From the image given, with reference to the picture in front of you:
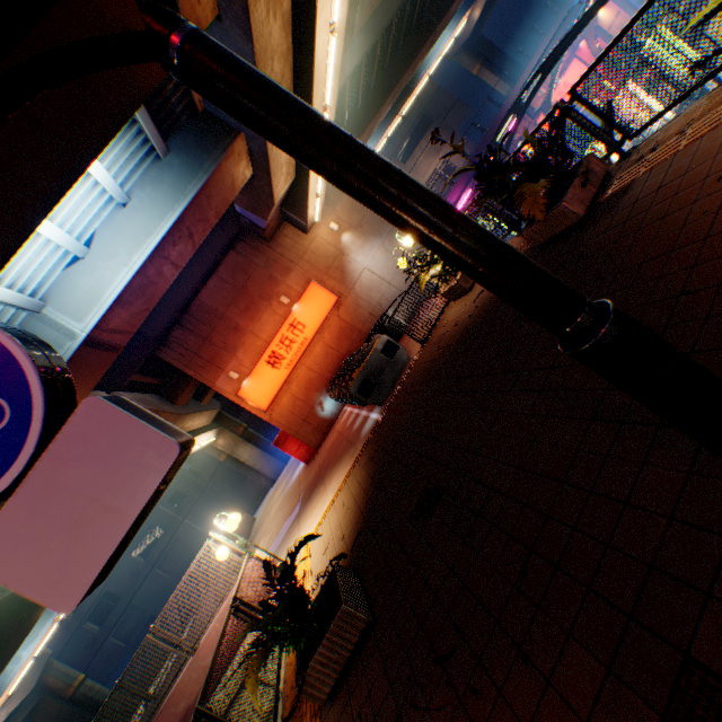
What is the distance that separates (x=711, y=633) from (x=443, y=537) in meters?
2.50

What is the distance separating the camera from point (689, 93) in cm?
439

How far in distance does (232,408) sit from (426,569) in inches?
1591

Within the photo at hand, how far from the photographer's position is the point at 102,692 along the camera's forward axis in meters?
27.4

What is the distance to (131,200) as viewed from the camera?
9.90 meters

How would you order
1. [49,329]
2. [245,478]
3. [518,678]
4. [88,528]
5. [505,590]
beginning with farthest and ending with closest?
1. [245,478]
2. [49,329]
3. [505,590]
4. [518,678]
5. [88,528]

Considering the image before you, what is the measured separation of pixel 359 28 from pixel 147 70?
10.9 m

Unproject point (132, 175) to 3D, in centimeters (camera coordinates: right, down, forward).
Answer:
(-629, -511, 995)

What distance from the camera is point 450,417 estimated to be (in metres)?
5.59

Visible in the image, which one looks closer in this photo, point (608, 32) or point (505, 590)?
point (505, 590)

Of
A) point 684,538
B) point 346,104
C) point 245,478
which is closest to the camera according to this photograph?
point 684,538

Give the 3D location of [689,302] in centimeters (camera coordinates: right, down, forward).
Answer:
(253, -45, 278)

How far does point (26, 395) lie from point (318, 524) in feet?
30.1

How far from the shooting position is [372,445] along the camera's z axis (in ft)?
29.0

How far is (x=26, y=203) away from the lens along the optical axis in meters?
5.98

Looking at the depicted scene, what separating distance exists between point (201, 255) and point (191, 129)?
26.1 ft

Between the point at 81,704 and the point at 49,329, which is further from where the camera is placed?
the point at 81,704

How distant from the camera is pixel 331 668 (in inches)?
161

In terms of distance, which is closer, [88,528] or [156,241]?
[88,528]

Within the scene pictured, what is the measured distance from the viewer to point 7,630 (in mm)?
17781

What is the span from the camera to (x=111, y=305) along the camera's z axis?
9.62 m

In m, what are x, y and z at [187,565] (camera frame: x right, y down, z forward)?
(-18.38, 21.73, 38.31)

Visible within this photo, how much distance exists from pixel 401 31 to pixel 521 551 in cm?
3041
